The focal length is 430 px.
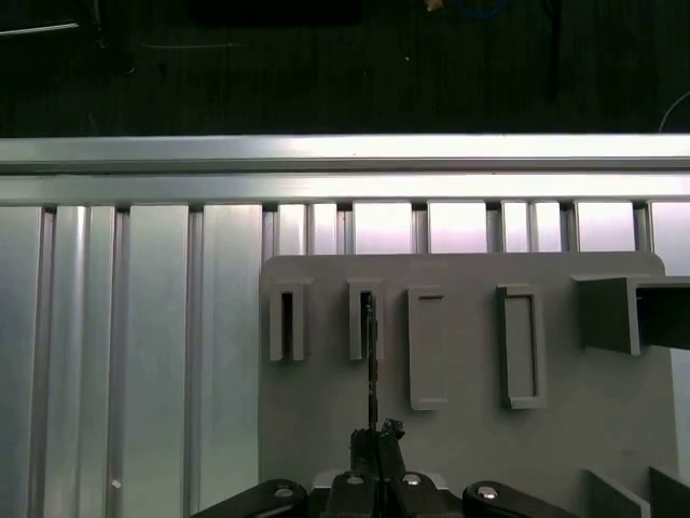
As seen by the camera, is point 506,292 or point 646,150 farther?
point 646,150

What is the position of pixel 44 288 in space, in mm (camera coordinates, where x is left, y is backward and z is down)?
(157, -223, 13)

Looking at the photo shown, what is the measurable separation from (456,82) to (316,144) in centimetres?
96.0

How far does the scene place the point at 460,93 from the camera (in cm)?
105.1

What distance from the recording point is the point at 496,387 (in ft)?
0.69

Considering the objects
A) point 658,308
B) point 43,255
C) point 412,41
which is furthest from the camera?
point 412,41

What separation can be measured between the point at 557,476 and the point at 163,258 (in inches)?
8.97

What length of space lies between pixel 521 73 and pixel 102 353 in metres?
1.14

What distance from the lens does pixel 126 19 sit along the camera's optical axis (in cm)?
107.2

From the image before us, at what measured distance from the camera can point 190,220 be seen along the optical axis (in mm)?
226

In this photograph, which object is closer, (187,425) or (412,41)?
(187,425)

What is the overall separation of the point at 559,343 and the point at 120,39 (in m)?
1.25

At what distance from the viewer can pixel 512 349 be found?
0.20 metres

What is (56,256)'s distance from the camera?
223mm

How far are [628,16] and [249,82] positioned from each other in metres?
0.98

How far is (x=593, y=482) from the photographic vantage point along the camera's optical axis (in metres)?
0.20

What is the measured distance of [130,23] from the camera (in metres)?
1.07

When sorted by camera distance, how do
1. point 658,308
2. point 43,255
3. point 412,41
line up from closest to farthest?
point 658,308
point 43,255
point 412,41

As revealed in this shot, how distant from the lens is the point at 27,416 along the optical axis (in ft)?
0.71

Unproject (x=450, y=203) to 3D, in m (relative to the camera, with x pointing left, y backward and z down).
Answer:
(-0.056, -0.225, -0.032)

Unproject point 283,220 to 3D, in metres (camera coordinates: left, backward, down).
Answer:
(0.032, -0.225, -0.023)

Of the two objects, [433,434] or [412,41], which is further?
[412,41]

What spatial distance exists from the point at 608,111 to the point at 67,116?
1.35m
